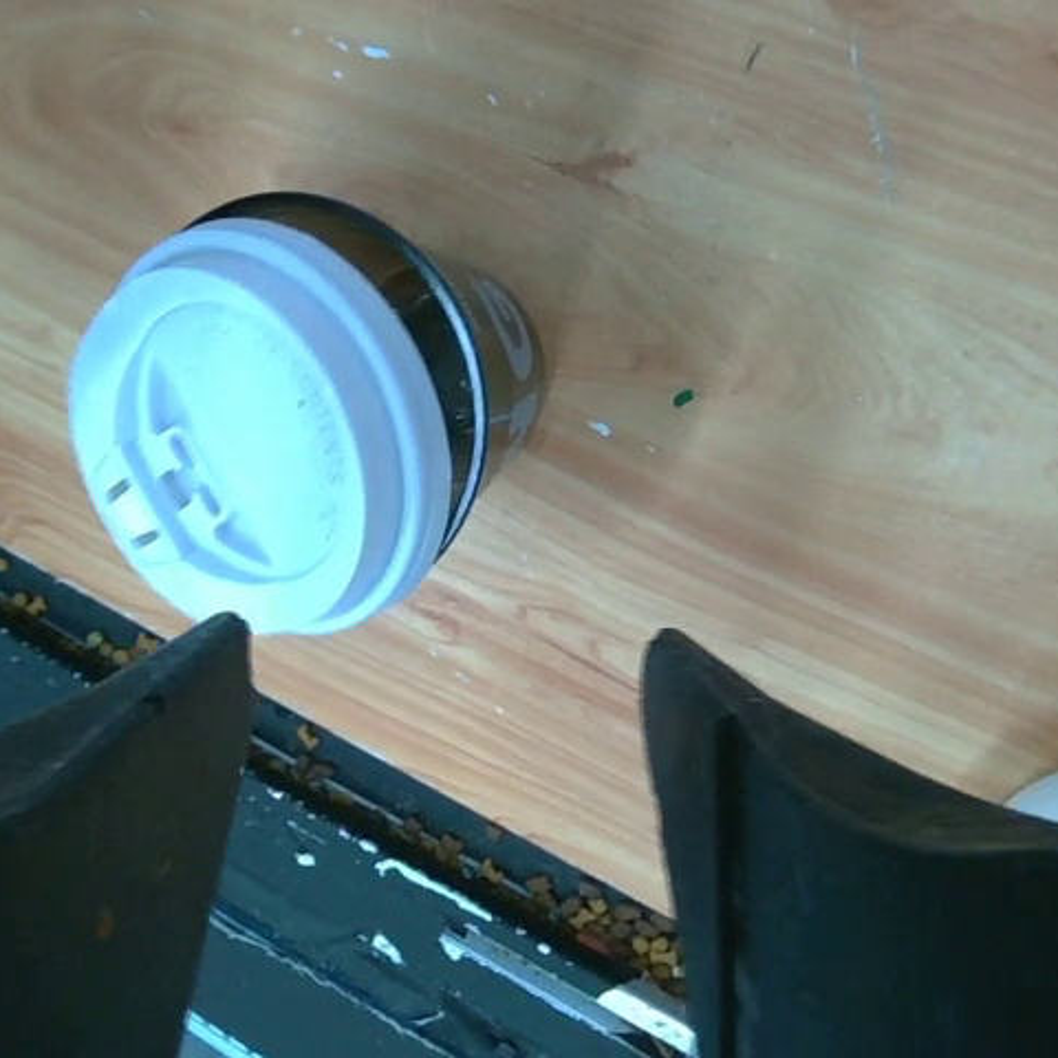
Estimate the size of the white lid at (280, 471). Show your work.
Physical size ≈ 8.7 cm
Endpoints: (155, 247), (363, 620)
Apparent size = √((363 − 155)² + (620 − 247)²) = 427 px
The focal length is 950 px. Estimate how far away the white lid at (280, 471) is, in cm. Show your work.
Depth = focal length × physical size / apparent size = 950 × 8.7 / 427 = 19.4 cm
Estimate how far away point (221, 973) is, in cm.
37.3
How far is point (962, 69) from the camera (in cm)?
22.3
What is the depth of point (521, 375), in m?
0.232
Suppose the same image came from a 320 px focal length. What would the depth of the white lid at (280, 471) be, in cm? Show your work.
Depth = focal length × physical size / apparent size = 320 × 8.7 / 427 = 6.5 cm
